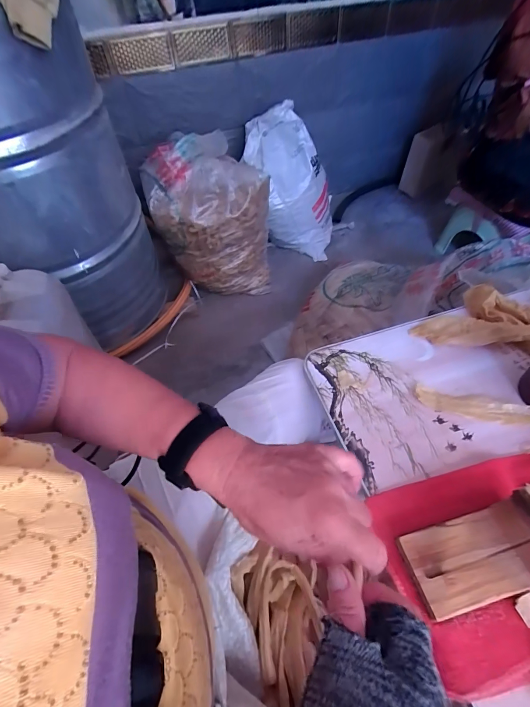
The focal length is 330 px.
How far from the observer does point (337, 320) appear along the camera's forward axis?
88.6cm

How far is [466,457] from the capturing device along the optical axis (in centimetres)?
34.9

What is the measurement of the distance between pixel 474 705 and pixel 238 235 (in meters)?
1.140

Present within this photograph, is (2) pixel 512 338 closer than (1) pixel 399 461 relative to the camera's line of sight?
No

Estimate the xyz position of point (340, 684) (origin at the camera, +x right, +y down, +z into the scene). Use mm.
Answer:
(38, 170, 170)

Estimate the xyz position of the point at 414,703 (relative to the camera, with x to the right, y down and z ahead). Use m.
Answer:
(0.074, 0.173, 0.165)

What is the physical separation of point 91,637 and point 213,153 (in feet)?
4.282

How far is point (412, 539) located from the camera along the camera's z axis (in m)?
0.291

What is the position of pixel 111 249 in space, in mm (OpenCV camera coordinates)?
(-440, -298, 955)

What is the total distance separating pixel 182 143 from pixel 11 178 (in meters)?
0.562

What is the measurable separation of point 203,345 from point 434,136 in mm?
1267

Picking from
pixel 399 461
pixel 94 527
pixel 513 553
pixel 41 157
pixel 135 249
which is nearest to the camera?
pixel 94 527

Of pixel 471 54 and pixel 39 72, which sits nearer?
pixel 39 72

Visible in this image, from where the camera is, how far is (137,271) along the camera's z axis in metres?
1.127

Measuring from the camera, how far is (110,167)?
898 mm

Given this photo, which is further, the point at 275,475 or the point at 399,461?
the point at 399,461

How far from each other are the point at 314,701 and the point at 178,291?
1.325 m

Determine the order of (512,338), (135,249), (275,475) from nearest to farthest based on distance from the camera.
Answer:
(275,475) → (512,338) → (135,249)

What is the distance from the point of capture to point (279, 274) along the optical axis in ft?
4.789

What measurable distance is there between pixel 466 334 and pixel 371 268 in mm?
561

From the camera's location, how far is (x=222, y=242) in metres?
1.138

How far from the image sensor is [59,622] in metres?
0.149

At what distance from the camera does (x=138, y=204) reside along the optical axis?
110.8 centimetres
